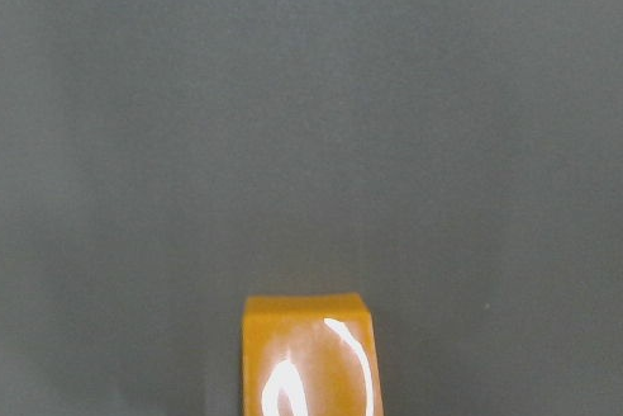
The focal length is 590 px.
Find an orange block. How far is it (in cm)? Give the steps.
Location: (312, 383)
Edges: (244, 371), (376, 368)
Apparent size = √((376 - 244)² + (371 - 368)²) = 132 px
Physical size ≈ 3.1 cm
Distance from the camera = focal length · physical size / apparent size = 590 · 3.1 / 132 = 13.9 cm
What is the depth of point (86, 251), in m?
0.16
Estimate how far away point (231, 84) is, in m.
0.16
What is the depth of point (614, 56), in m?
0.16
